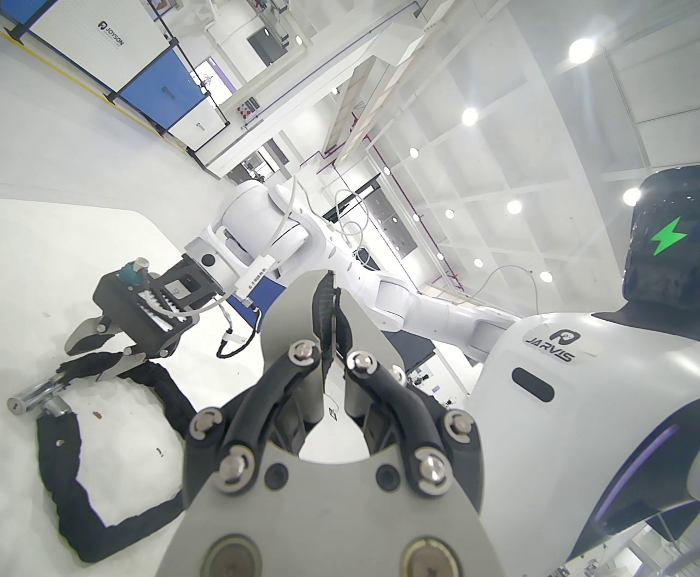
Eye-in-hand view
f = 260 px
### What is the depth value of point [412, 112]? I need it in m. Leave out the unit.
4.94

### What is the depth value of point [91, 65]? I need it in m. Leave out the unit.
2.53

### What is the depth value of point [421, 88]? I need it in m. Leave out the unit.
4.33

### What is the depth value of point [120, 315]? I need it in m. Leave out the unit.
0.19

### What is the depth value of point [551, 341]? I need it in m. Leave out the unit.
0.35

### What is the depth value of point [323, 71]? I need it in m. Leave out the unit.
4.21

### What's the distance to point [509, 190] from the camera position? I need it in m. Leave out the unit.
4.05

